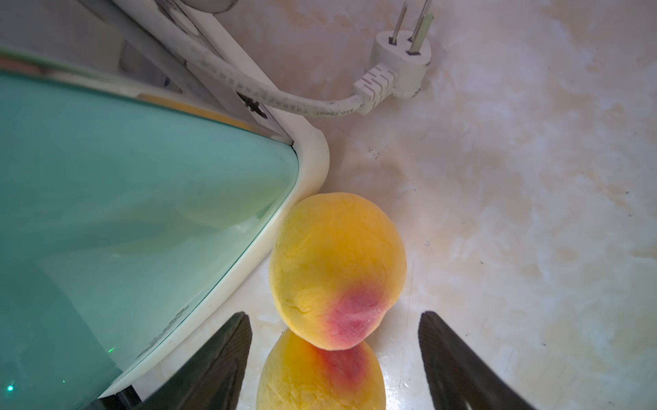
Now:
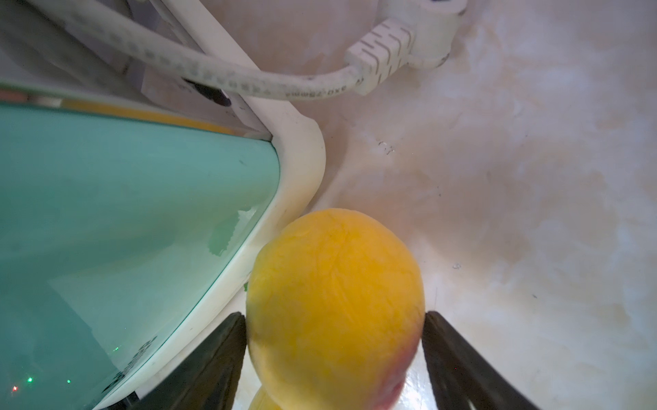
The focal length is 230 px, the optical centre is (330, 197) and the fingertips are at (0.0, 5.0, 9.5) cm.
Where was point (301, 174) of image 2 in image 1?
[313, 171]
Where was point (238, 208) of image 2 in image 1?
[265, 196]
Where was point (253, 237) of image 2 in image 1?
[273, 220]
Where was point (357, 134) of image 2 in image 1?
[352, 142]
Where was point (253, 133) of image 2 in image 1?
[280, 137]
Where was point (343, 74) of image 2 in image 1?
[351, 100]
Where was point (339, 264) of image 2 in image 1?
[344, 233]
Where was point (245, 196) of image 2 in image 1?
[275, 184]
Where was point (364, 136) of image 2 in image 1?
[358, 145]
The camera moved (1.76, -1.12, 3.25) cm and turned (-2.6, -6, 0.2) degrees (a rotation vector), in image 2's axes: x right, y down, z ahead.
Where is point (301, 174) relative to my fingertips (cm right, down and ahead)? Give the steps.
Match in image 1: (313, 171)
Lens distortion: small
With the camera's turn undone = (313, 171) rotated by (2.6, 6, -0.2) degrees = (337, 160)
Parallax in x = 337 - 301 = 36 px
Pixels from centre = 337 - 330 = 7 px
Depth = (focal length * move right - pixels from centre * move ahead) / parallax = (230 * 1.76 - 7 * 3.25) / 36 = (404.8 - 22.75) / 36 = 382.05 / 36 = 10.6 cm
Right of the camera = (x - centre x) * depth / focal length = (301 - 330) * 10.6 / 230 = -1.3 cm
Down from the camera = (y - centre y) * depth / focal length = (174 - 197) * 10.6 / 230 = -1.1 cm
Offset = (right, down, depth) - fingertips = (-1.3, -1.1, 10.6) - (0.0, 5.0, 9.5) = (-1.3, -6.1, 1.1) cm
Between the fingers? no
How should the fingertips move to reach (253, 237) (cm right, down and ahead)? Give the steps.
Match in image 1: (273, 220)
Lens distortion: small
With the camera's turn undone = (273, 220) rotated by (2.6, 6, -0.2) degrees = (298, 209)
Parallax in x = 298 - 253 = 45 px
Pixels from centre = 298 - 330 = -32 px
Depth = (focal length * move right - pixels from centre * move ahead) / parallax = (230 * 1.76 - (-32) * 3.25) / 45 = (404.8 - (-104)) / 45 = 508.8 / 45 = 11.3 cm
Right of the camera ≈ -3.8 cm
Down from the camera ≈ 1.8 cm
Offset = (right, down, depth) - fingertips = (-3.8, 1.8, 11.3) - (0.0, 5.0, 9.5) = (-3.8, -3.2, 1.8) cm
Between the fingers? no
